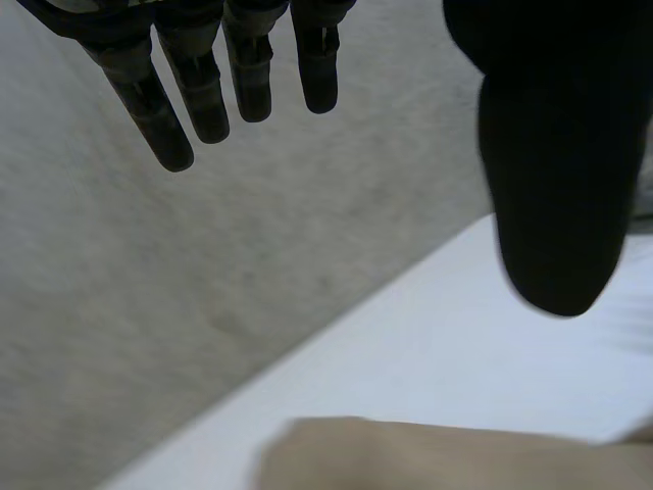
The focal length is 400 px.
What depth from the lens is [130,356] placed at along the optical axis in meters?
0.565

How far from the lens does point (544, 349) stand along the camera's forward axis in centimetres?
39.4

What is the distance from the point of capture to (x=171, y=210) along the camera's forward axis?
1.959 ft

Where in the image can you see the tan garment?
(440,459)

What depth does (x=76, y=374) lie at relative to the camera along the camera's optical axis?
21.02 inches

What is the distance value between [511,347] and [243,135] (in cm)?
49.7

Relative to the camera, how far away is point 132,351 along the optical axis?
1.860 ft

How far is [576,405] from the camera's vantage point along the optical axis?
12.45 inches

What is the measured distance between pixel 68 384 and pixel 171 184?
0.307 meters

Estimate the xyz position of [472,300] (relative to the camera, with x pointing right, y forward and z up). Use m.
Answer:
(0.202, 0.556, -0.072)

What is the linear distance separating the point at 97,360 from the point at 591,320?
60.7 cm

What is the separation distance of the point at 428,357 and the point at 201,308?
344 mm

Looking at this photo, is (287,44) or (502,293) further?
(287,44)

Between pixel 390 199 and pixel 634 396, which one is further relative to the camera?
pixel 390 199

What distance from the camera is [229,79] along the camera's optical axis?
25.27 inches

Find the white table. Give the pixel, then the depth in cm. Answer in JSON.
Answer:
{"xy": [460, 336], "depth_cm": 48.6}

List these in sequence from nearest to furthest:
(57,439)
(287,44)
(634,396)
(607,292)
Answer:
(634,396)
(607,292)
(57,439)
(287,44)

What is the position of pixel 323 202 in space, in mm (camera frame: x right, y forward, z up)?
(-6, 718, 82)

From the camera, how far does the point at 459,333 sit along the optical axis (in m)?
0.492
